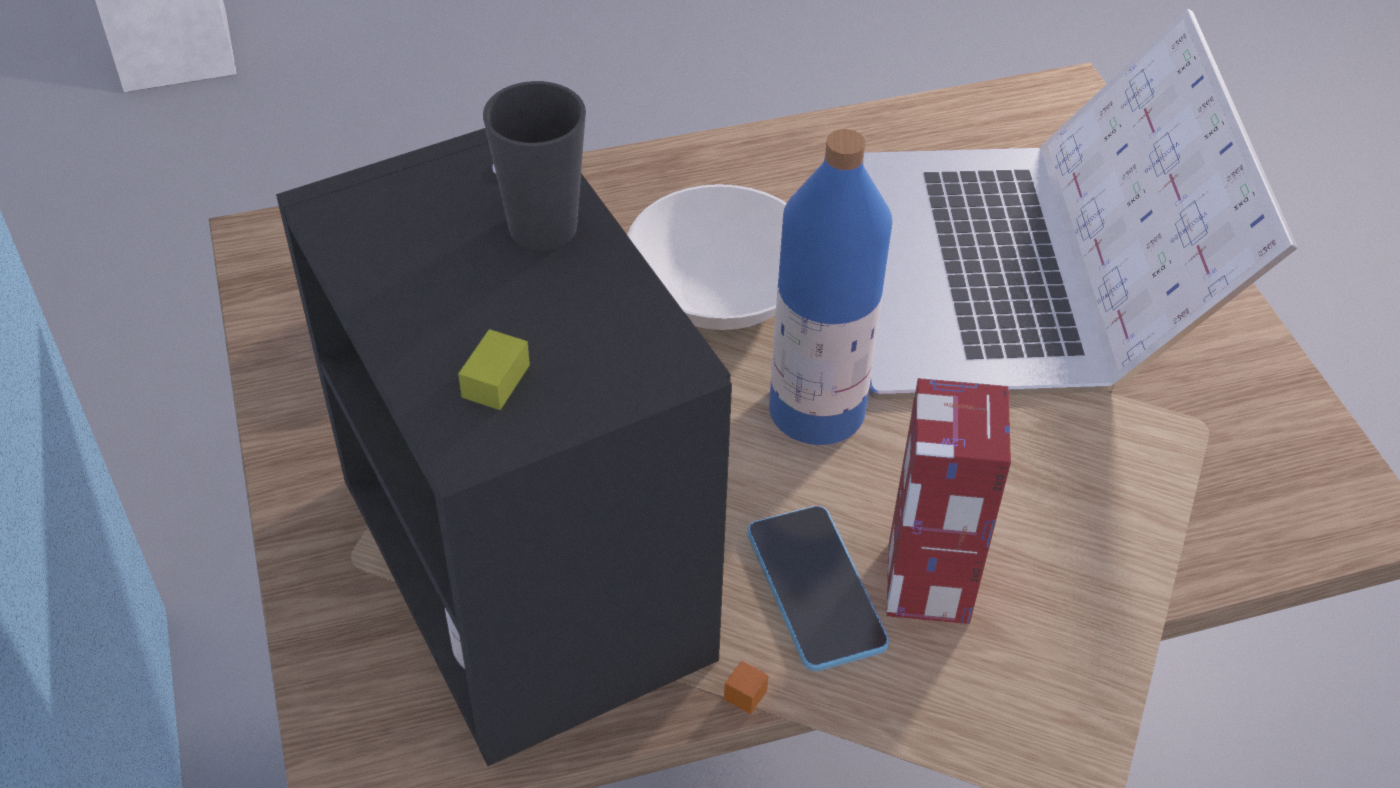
**The cup seen at x=537, y=168 — how wide is it in reality (m)?**
0.06m

**how wide would u say the box seen at x=947, y=499 is
Measure in m.**
0.08m

**The cup seen at x=537, y=168 — how long is it (m)?**
0.11m

